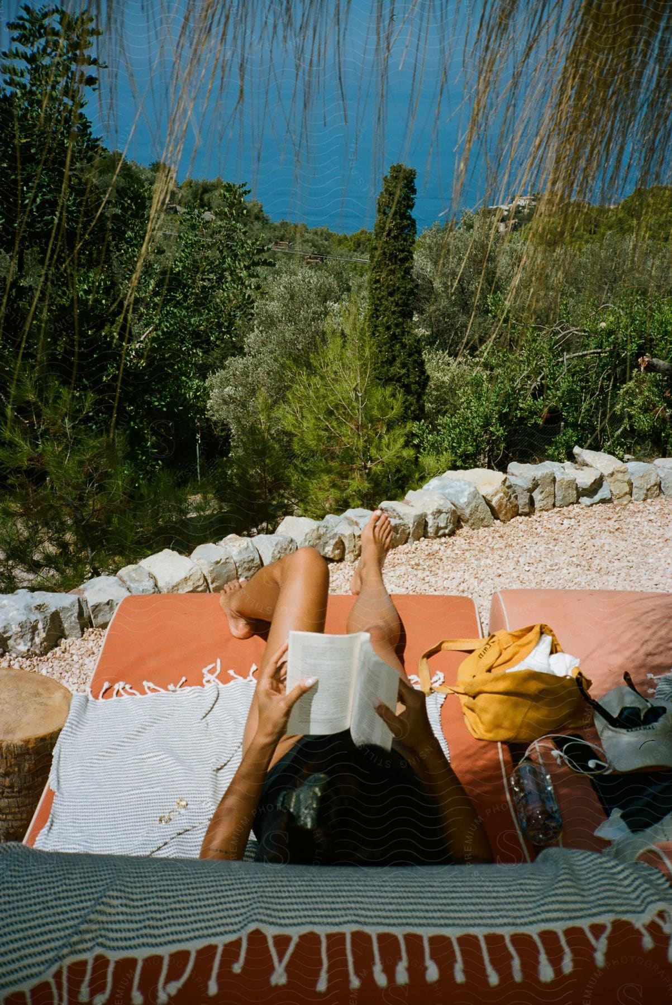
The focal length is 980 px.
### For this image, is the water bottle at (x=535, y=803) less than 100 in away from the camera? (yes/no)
yes

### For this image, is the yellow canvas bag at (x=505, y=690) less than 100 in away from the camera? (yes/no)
yes

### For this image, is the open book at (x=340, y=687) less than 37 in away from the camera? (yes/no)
no

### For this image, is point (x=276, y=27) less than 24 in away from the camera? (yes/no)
no

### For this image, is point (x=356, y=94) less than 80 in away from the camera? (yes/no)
yes

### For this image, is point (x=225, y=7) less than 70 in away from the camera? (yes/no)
yes

